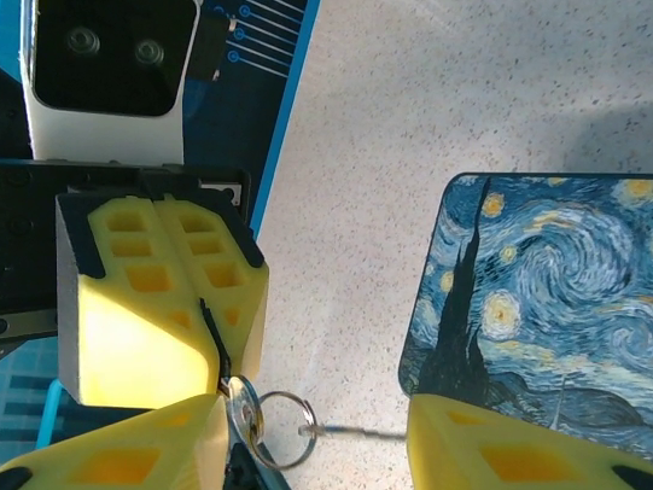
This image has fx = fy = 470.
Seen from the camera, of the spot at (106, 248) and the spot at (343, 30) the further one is the spot at (343, 30).
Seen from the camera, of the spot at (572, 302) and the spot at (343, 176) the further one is the spot at (343, 176).
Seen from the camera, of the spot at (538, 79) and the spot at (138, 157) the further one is the spot at (538, 79).
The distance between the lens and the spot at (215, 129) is 29.8 in.
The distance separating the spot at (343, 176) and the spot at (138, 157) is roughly 15.3 in.
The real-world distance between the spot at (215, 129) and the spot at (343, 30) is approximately 10.4 in.
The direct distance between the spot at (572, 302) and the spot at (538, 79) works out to 7.7 in.
